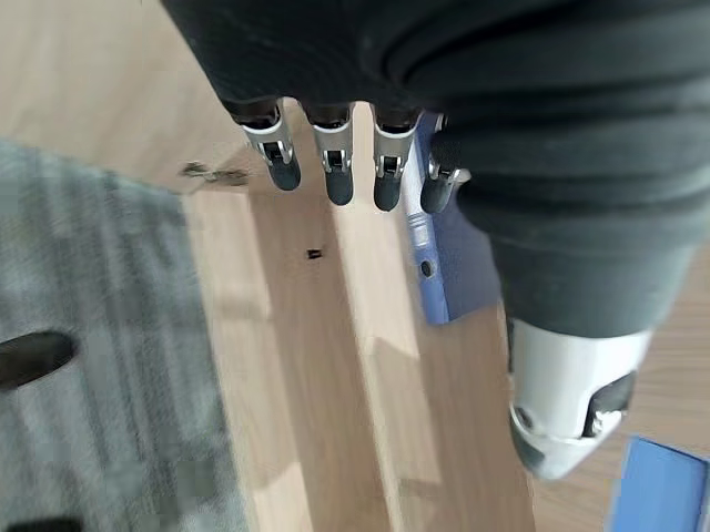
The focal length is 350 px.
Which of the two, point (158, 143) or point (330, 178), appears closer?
point (330, 178)

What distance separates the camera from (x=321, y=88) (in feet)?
0.259

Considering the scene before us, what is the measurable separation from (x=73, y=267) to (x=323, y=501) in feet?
2.118

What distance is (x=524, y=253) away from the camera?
6.1cm

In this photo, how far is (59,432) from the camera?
52.9cm

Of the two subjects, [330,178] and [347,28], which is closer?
[347,28]

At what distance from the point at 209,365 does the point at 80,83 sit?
49.5 cm

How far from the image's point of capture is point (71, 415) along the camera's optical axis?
54.2 centimetres

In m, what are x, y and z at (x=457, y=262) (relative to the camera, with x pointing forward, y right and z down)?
(0.452, 0.123, -0.029)

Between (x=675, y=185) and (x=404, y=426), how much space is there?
379 millimetres

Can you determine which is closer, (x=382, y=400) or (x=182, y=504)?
(x=382, y=400)

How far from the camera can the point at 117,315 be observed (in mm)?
597

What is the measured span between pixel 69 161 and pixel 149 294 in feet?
0.816

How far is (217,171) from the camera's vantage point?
565 millimetres

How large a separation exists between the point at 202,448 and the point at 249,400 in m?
0.126

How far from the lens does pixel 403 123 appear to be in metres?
0.133

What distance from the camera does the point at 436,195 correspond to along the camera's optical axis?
0.568ft

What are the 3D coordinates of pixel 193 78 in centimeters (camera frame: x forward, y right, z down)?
(36.6, -17.8, -21.6)

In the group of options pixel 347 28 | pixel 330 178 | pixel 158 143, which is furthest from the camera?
pixel 158 143

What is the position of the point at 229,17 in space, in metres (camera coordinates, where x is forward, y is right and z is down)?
(0.062, -0.024, -0.048)

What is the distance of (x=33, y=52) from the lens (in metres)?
0.336

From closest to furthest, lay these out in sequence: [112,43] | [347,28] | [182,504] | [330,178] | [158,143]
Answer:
[347,28] < [330,178] < [112,43] < [158,143] < [182,504]

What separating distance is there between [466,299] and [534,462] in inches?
15.29
